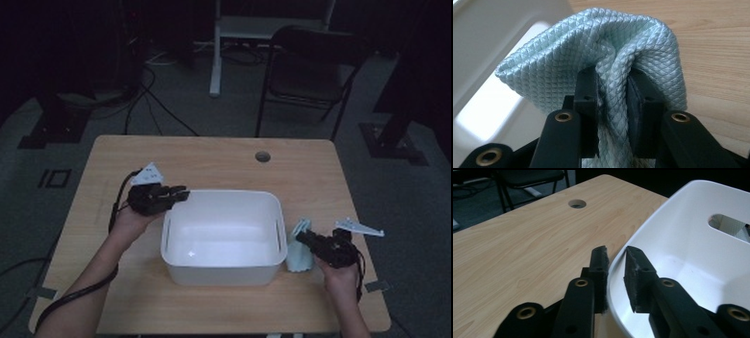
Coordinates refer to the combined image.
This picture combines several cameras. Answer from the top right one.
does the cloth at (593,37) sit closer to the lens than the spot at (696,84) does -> Yes
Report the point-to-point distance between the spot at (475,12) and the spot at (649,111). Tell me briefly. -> My estimate is 8.4cm.
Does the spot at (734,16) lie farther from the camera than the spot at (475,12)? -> Yes
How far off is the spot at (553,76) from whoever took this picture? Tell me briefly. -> Roughly 9.5cm.
